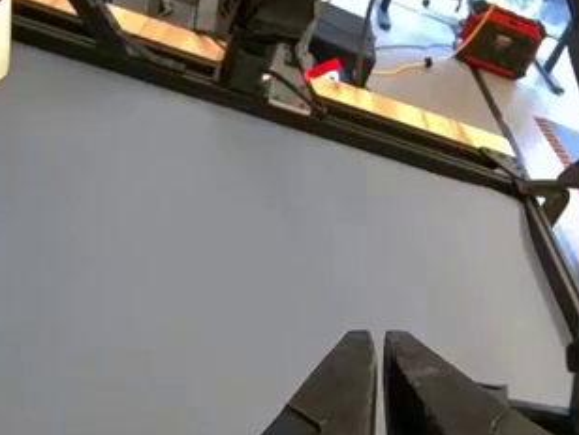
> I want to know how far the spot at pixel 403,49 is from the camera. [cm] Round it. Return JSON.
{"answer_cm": 363}
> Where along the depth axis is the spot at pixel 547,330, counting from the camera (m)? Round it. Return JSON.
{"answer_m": 0.55}
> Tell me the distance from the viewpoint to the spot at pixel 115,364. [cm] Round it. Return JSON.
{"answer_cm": 39}
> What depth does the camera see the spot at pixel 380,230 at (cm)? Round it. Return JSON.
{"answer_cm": 60}
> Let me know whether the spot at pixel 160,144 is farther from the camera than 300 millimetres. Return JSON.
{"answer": true}
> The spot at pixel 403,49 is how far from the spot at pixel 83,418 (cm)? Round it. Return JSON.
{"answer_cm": 354}
